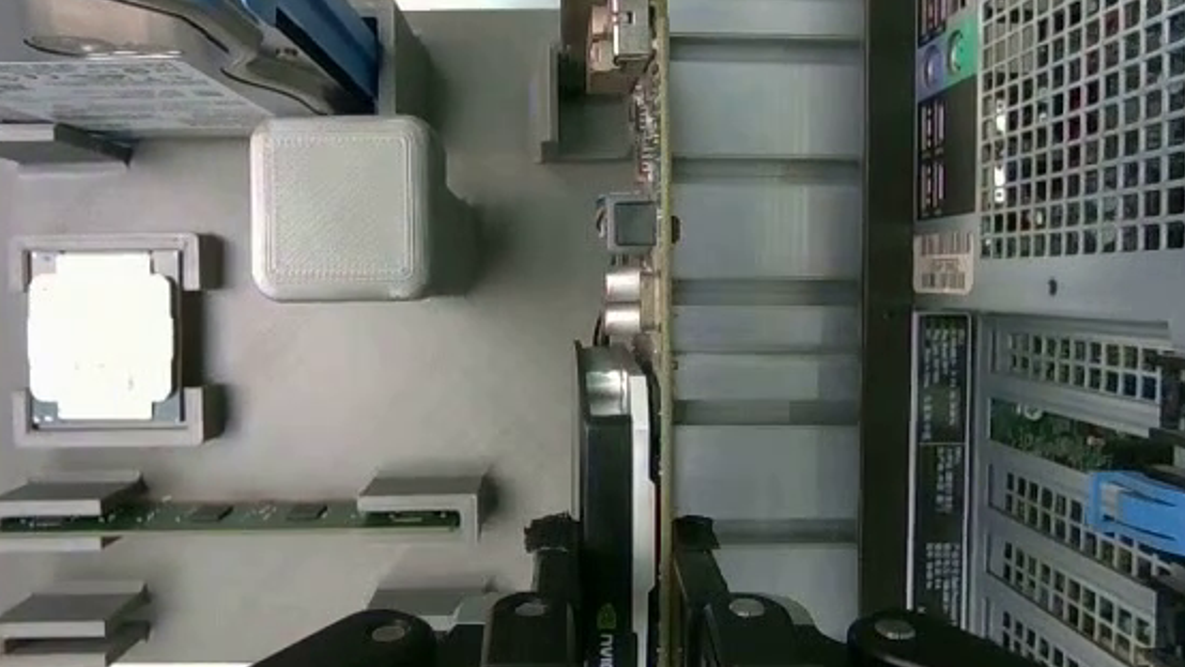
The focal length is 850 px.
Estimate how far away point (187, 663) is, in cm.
27.3
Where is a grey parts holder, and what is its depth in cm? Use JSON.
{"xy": [358, 219], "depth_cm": 12.9}
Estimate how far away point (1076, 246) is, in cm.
18.2
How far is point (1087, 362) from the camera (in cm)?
20.5
